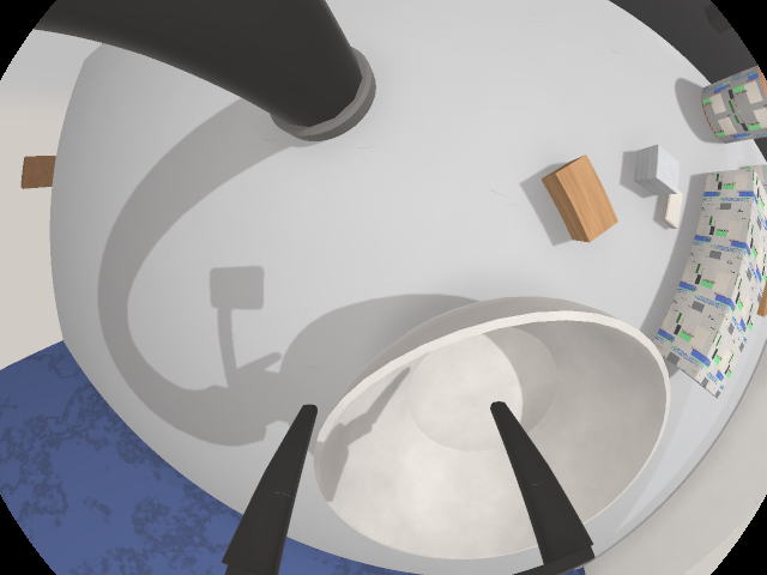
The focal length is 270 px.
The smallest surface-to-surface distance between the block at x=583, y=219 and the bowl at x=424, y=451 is 0.055 m.
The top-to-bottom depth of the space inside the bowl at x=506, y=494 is 0.103 m.
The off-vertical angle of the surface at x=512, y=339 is 90°.
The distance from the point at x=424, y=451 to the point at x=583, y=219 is 0.237 m.
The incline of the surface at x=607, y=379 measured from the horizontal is 64°.
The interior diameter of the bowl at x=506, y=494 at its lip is 0.219 m.
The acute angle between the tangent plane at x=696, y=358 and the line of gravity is 1°.
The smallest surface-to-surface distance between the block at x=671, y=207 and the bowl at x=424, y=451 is 0.139 m.
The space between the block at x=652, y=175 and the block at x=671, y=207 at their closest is 0.009 m.
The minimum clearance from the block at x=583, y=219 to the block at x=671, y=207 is 0.077 m.
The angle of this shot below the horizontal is 74°.
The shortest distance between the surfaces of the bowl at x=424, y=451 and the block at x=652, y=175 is 0.134 m.
